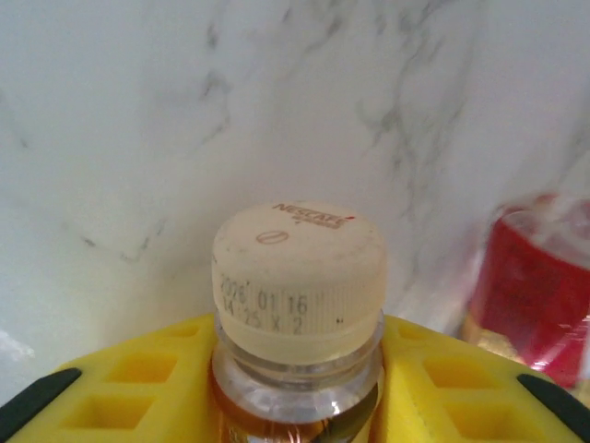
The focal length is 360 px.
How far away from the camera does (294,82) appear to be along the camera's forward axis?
0.255ft

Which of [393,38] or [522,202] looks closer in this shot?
[393,38]

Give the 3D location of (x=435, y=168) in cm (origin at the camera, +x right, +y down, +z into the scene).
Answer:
(4.5, -1.6, 11.4)

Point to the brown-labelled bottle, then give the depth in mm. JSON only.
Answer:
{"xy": [297, 277], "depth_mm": 60}

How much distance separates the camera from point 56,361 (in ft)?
0.27

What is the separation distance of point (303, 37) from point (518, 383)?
0.250 feet

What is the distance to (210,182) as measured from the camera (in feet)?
0.26

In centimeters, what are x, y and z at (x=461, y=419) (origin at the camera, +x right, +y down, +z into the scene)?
(2.8, 3.3, 5.9)

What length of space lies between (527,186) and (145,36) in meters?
0.15

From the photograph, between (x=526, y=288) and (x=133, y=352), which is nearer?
(x=133, y=352)

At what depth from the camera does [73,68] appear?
0.06m

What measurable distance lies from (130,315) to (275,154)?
5.1 cm

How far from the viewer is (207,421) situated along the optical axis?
2.90 inches

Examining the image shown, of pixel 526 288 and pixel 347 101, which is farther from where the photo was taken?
pixel 526 288

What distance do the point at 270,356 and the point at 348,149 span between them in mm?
55

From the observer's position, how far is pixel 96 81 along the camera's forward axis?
0.198ft

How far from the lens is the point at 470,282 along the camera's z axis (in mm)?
164

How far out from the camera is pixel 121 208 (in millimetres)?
72
